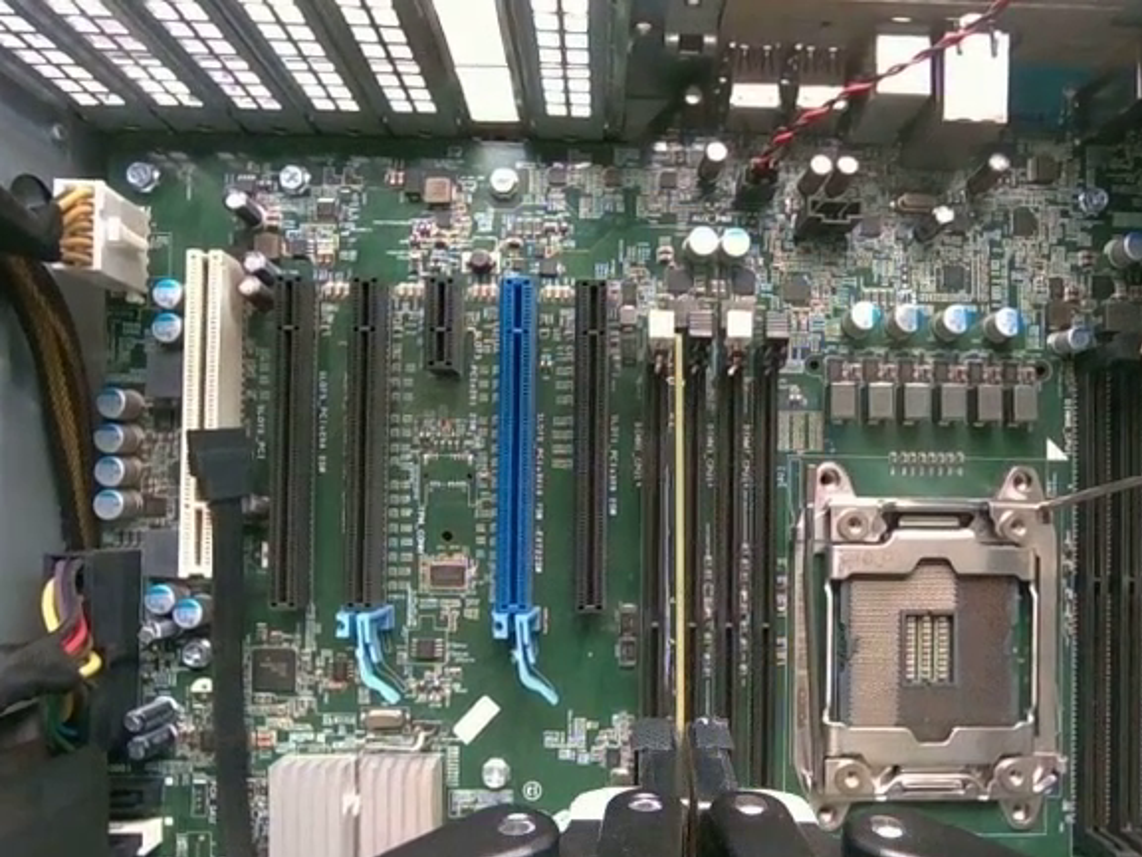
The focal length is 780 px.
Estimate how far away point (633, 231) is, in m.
0.221
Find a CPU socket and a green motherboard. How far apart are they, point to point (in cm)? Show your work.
CPU socket: at (922, 596), depth ≈ 21.9 cm
Green motherboard: at (716, 348), depth ≈ 21.5 cm
Gap across the image ≈ 9.0 cm
Depth gap = 21.9 - 21.5 = 0.4 cm
Straight-line distance = √(gap across the image² + depth gap²) = √(9.0² + 0.4²) = 9.0 cm
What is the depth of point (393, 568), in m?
0.217
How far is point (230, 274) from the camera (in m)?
0.206
